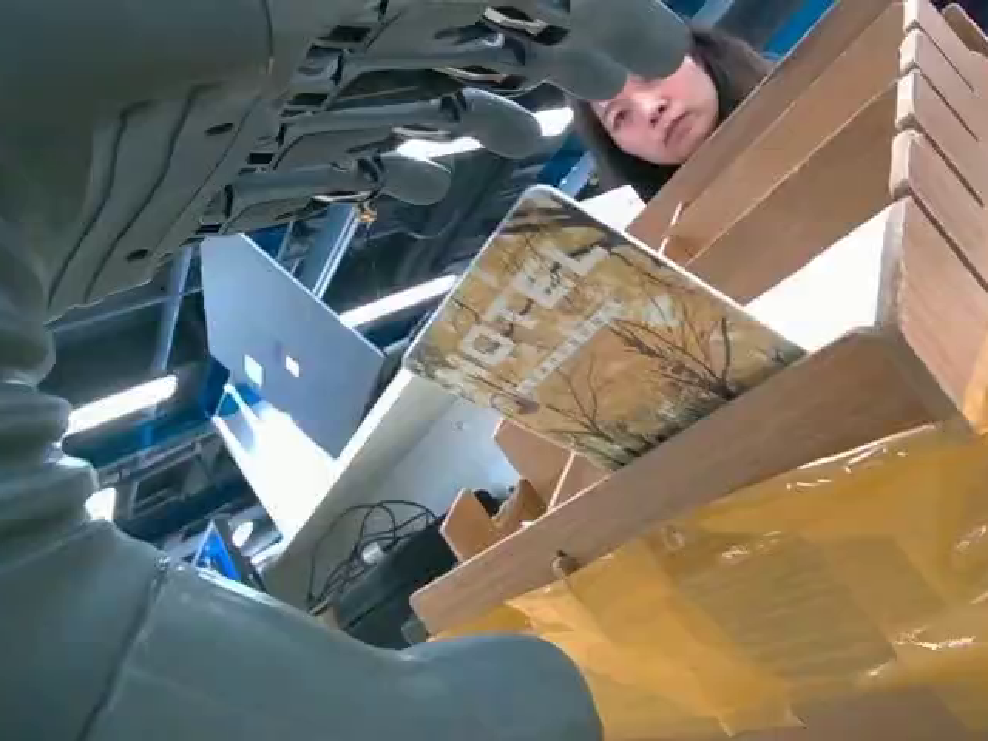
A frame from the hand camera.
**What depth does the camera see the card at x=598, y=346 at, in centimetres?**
The card at x=598, y=346 sits about 10.1 centimetres away.

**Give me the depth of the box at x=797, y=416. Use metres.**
Approximately 0.093 metres.

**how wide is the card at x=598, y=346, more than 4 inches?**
no

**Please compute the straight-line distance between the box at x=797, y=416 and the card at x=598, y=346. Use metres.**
About 0.030 metres apart.

